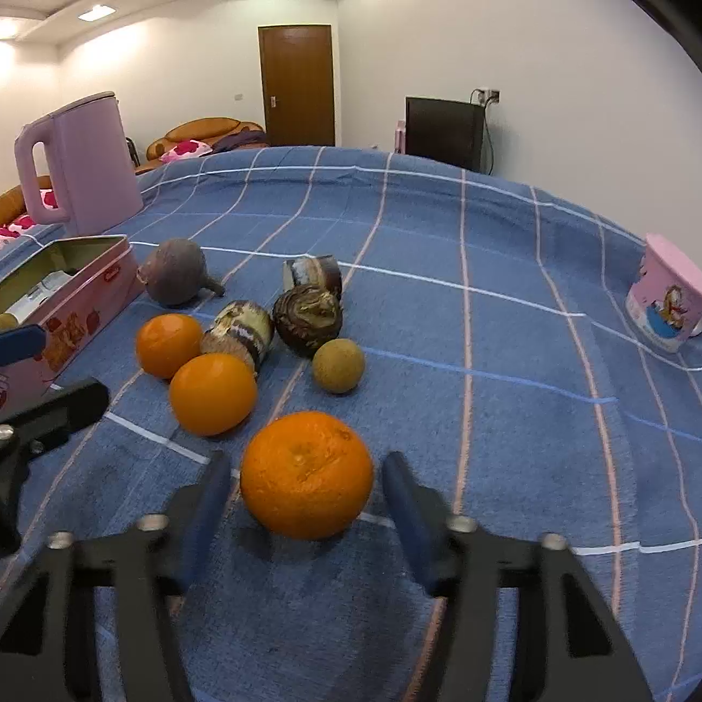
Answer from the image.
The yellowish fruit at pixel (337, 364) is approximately 2.4 centimeters in width.
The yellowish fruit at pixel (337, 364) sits 15.3 centimeters from the camera.
